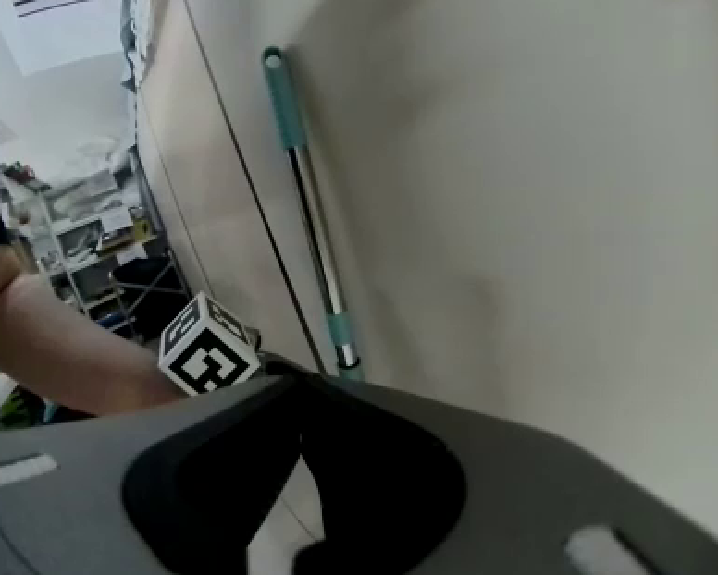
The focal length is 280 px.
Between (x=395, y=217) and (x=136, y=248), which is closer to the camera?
(x=395, y=217)

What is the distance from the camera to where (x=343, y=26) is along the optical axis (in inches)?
5.50

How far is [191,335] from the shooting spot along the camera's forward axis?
0.197 m

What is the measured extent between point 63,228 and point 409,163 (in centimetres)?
325.8

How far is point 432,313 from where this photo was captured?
241 millimetres

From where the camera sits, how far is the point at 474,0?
9.4 centimetres

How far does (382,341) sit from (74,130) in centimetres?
318.9

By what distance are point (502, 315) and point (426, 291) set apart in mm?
62

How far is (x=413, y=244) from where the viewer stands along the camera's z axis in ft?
0.709

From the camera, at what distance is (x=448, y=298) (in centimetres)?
22.1

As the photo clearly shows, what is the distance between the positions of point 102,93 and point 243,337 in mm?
2854

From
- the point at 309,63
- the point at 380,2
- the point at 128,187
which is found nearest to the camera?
the point at 380,2

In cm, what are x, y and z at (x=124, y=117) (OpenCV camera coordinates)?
(-222.4, -160.1, 178.1)

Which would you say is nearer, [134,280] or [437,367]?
[437,367]

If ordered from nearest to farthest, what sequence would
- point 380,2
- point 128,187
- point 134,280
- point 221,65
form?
point 380,2, point 221,65, point 134,280, point 128,187

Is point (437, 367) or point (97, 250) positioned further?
point (97, 250)

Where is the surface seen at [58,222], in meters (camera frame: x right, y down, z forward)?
(-2.870, -0.512, 1.706)

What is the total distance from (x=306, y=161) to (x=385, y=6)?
0.466ft

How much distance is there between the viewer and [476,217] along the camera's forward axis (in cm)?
16.9

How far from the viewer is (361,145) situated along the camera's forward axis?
0.638ft

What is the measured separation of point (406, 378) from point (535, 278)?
0.635ft

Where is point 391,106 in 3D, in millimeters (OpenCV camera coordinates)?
(25, -116, 161)

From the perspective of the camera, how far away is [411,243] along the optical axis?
0.712ft
